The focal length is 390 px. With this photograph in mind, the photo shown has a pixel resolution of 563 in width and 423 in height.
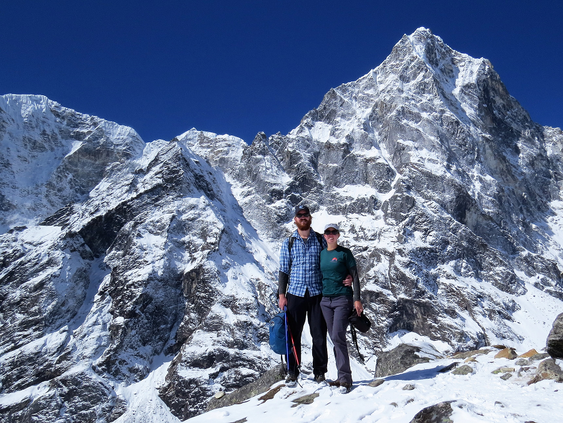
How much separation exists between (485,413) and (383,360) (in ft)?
34.4

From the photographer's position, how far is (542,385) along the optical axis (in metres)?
6.67

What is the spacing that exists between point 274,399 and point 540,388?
5291 millimetres

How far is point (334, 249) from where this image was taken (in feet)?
27.4

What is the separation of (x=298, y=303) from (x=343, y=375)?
173 centimetres

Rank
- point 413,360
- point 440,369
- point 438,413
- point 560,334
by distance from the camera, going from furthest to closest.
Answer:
point 413,360
point 440,369
point 560,334
point 438,413

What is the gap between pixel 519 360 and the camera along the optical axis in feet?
28.3

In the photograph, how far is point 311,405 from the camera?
285 inches

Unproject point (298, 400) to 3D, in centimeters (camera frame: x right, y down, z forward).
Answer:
(35, 388, 795)

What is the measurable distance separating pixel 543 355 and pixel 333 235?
5.48 meters

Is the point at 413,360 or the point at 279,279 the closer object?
the point at 279,279

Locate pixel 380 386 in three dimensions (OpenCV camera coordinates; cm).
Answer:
(200, 351, 776)

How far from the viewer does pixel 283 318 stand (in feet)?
28.9

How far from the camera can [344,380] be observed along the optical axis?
782 centimetres

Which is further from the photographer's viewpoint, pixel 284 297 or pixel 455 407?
pixel 284 297

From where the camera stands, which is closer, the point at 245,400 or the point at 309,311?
the point at 309,311

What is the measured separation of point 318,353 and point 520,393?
383cm

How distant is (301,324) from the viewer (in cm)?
895

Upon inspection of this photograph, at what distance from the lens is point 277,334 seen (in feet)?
28.8

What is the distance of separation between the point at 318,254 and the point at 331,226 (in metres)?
0.75

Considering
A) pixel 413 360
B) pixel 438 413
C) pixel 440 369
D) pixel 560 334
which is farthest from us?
pixel 413 360

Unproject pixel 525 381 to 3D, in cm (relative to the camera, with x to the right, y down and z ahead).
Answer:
(454, 317, 717)

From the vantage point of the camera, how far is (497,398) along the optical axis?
628 cm
